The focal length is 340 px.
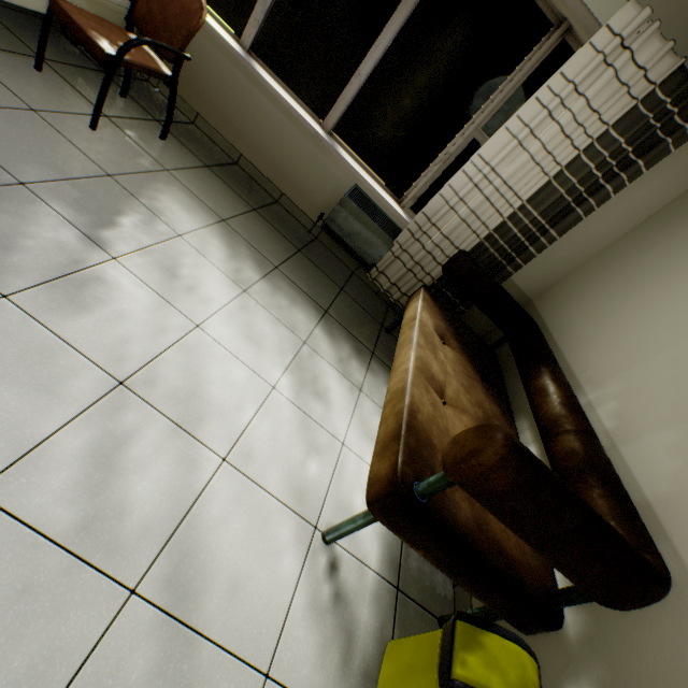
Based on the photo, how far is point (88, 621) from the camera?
91 centimetres

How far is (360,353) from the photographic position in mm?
2643

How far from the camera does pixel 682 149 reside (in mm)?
2482

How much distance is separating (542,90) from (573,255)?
4.26 feet

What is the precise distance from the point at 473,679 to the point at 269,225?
9.73 ft

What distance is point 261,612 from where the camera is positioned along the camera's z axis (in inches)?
46.5

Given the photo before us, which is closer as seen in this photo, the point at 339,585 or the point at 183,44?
the point at 339,585

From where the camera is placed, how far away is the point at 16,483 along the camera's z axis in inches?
38.6

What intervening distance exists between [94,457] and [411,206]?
3.03m

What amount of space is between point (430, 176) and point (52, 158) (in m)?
2.64

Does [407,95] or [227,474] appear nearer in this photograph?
[227,474]

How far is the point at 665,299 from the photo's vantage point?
204cm

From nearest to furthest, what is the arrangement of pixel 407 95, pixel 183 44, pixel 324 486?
pixel 324 486
pixel 183 44
pixel 407 95

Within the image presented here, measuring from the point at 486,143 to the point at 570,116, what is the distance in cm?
55

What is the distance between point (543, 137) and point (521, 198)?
1.37 feet

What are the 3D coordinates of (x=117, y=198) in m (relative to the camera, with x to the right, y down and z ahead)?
(-1.28, -0.82, 1.94)

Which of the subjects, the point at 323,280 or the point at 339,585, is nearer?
the point at 339,585

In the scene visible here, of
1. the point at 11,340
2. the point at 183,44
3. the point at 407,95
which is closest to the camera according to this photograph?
the point at 11,340

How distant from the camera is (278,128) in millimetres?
3041

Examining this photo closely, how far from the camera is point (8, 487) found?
3.17ft

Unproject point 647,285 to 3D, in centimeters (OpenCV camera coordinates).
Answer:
(197, -38, 223)

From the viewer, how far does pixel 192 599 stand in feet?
3.55

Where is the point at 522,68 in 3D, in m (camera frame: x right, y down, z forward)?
(1.32, -2.04, 2.54)
